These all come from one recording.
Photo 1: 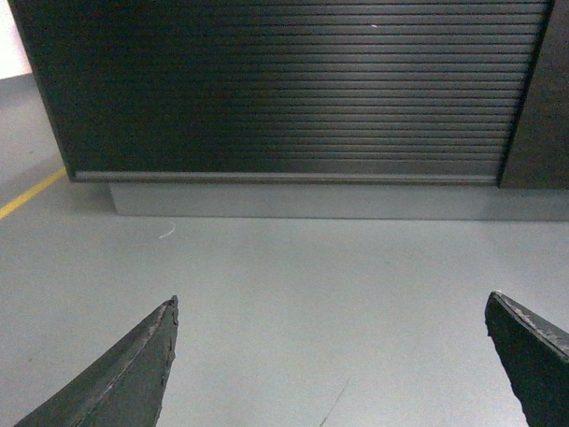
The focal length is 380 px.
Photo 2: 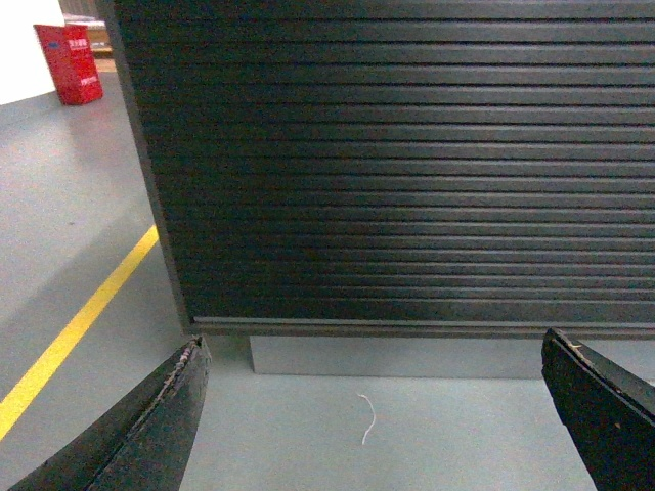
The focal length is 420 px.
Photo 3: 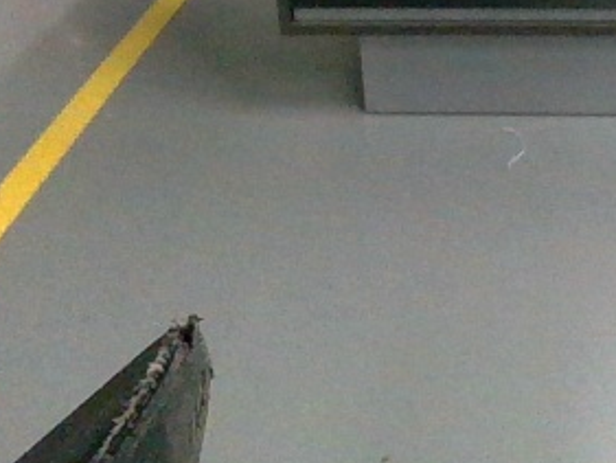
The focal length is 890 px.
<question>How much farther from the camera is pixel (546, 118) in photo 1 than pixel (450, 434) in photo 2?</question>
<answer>0.312 m.</answer>
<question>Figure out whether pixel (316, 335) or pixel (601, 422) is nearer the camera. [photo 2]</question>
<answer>Pixel (601, 422).</answer>
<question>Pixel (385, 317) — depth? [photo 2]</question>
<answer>0.676 m.</answer>
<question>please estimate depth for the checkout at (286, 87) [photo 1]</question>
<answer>1.057 m.</answer>
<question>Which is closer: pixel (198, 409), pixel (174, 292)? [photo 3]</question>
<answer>Pixel (198, 409).</answer>
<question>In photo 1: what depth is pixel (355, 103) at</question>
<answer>1.063 m.</answer>
